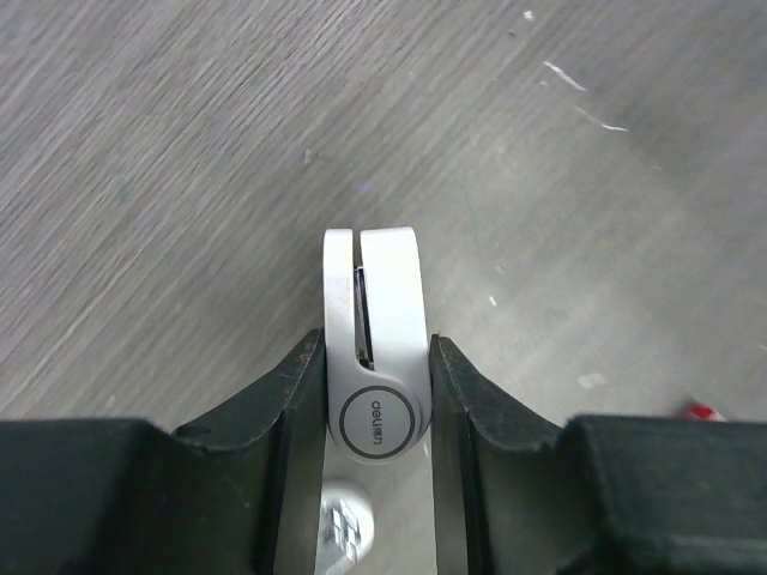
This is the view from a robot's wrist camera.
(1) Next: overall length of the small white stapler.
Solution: 6.4 cm
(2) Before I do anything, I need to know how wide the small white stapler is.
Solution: 2.8 cm
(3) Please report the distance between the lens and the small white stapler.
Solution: 12.8 cm
